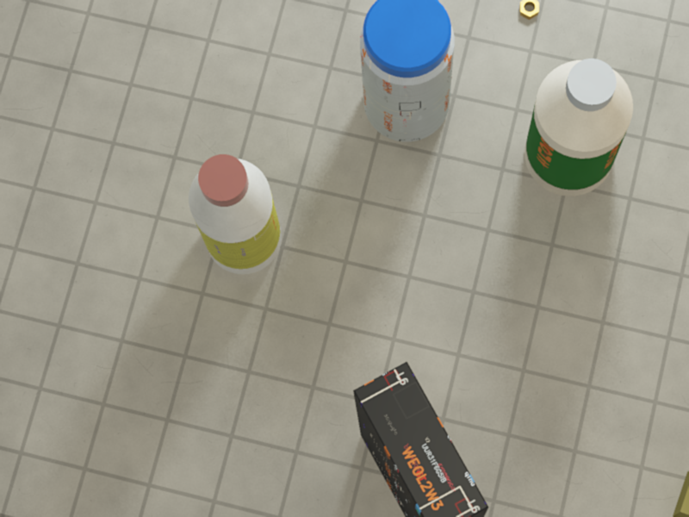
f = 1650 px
Comparing the jar at x=406, y=67 with pixel x=23, y=30, the object at greater depth is pixel x=23, y=30.
Comparing pixel x=357, y=390 with the nut at x=529, y=14, the object at greater depth is the nut at x=529, y=14.
Pixel x=353, y=24 lies at roughly 118.5 cm from the camera.
The distance between the camera and the bottle at x=577, y=127 comes out to 103.9 cm.
Pixel x=428, y=65 has a depth from the camera of 103.0 cm.
Along the camera's viewing axis, pixel x=347, y=400 is 111.8 cm out.
The nut at x=529, y=14 and the bottle at x=577, y=127 are 16.5 cm apart.
